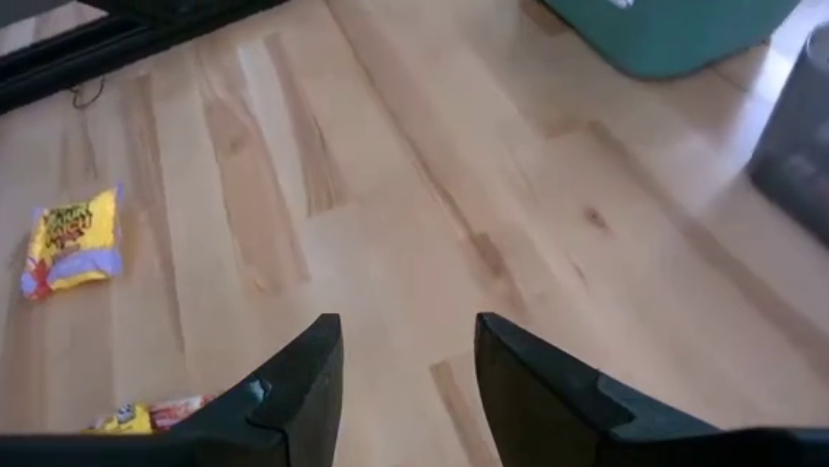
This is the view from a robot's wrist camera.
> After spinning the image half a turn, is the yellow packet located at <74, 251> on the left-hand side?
no
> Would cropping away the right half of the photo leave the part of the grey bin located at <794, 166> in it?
no
